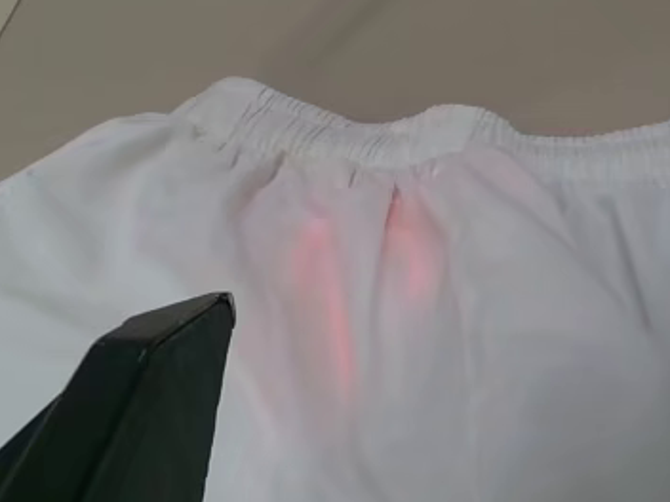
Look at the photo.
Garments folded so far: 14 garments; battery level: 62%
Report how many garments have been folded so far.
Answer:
So far, 14 garments have been folded.
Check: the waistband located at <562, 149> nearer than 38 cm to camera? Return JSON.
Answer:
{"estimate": true}
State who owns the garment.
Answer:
Can't tell from the photo.
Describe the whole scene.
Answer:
A white garment with a gathered elastic waistband is spread over a plain brownish-grey surface. Soft reddish-pink patches of light show on the fabric near the middle. A dark, angular gripper finger reaches in from the lower left.
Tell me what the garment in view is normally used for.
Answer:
It is normally worn as clothing on the lower body.
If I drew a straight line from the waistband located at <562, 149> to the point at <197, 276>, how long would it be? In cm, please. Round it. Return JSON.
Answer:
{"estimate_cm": 12}
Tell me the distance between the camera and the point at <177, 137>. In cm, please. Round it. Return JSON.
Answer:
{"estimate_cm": 27}
